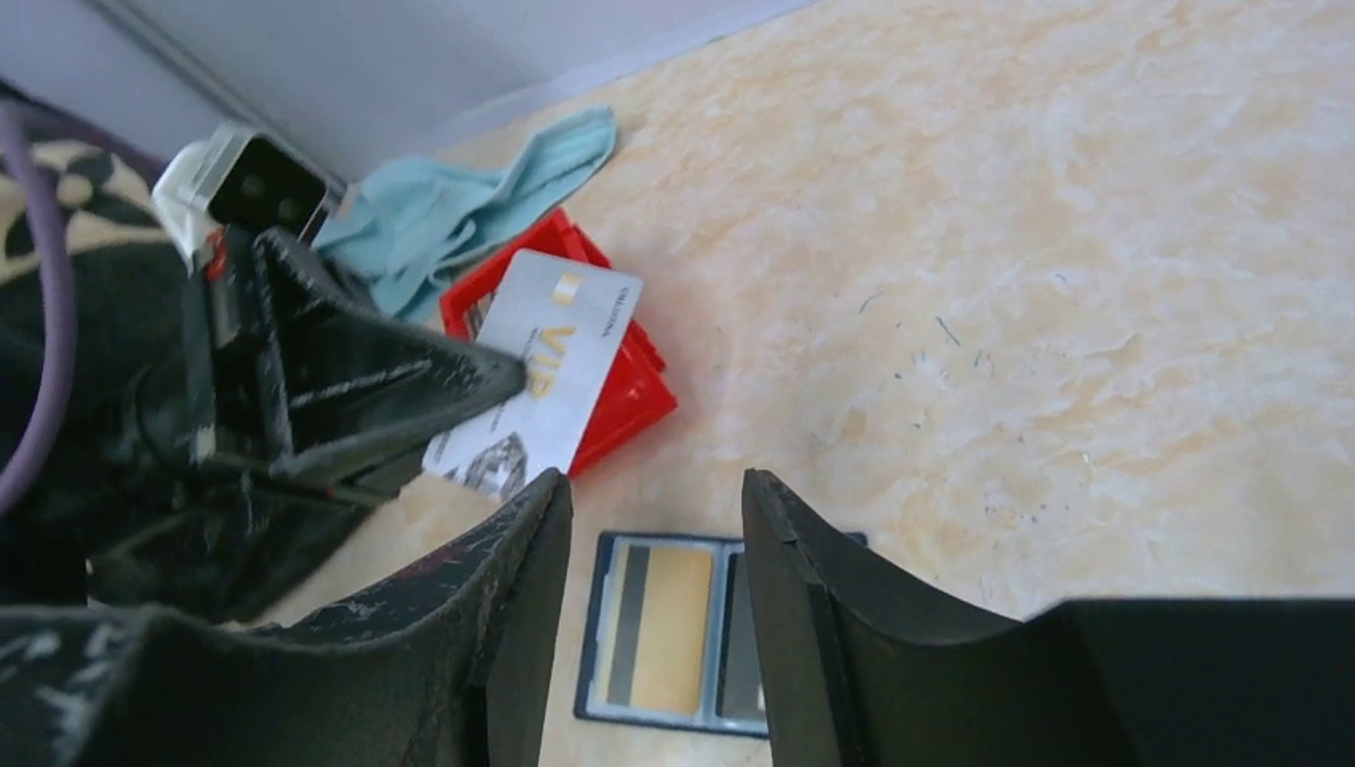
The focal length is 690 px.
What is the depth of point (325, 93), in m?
0.81
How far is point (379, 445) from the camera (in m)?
0.23
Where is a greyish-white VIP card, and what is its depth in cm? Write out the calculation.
Location: (556, 320)
Edge pixels: (484, 491), (581, 265)
Size in the image = √((581 − 484)² + (491 − 265)²) = 246 px
Physical size ≈ 8.4 cm
Distance = focal length × physical size / size in the image = 690 × 8.4 / 246 = 23.6 cm
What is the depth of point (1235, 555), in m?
0.29
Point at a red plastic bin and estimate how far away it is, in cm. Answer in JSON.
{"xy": [636, 400], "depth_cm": 43.2}
